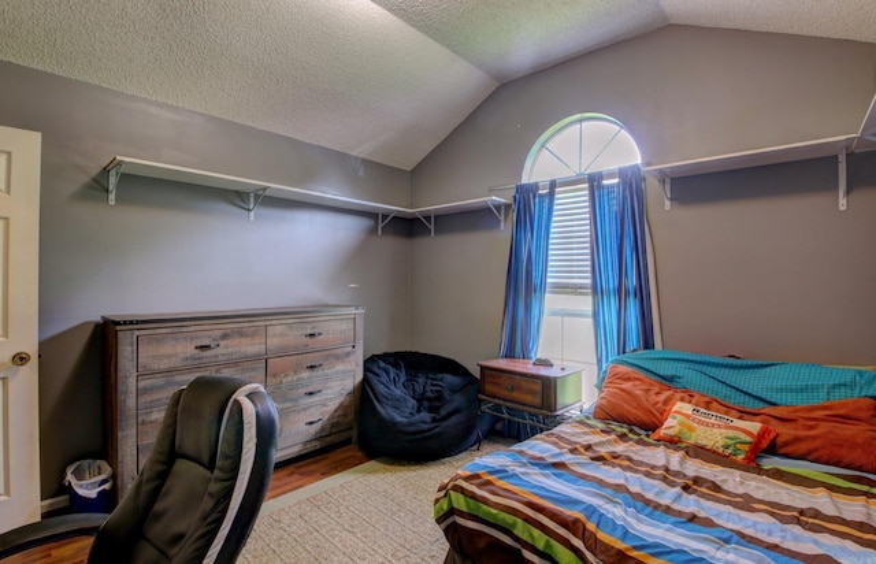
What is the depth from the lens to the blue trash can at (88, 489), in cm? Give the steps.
Opposite edges: (88, 458), (88, 512)
Real size parallel to the image plane ≈ 28.2 cm
Size in the image = 512 − 458 = 54 px
Focal length ≈ 430 px
Distance from the camera = focal length × real size ÷ size in the image = 430 × 28.2 ÷ 54 = 224.6 cm
